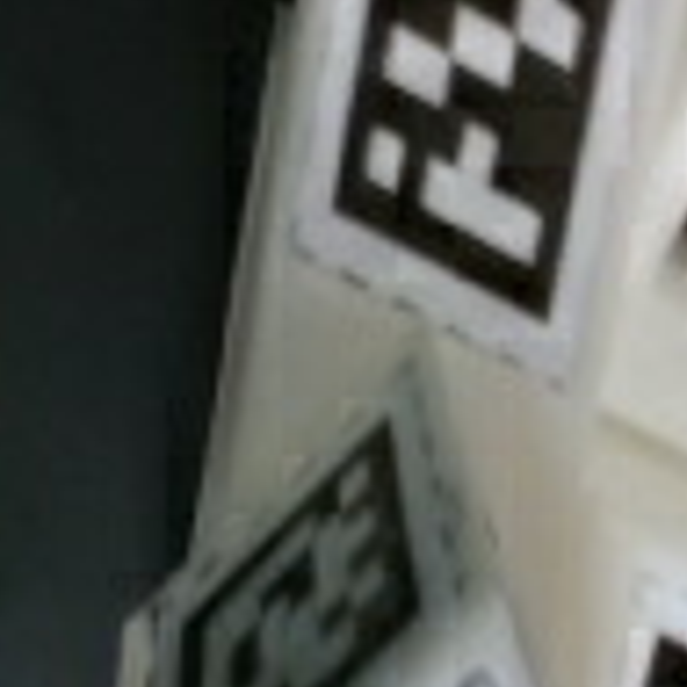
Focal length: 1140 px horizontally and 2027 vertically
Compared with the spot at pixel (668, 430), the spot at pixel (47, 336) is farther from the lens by 101 mm.
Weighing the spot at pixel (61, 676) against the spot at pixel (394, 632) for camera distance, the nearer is the spot at pixel (394, 632).
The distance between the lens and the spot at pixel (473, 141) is 85 mm.
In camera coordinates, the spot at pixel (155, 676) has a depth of 82 mm.
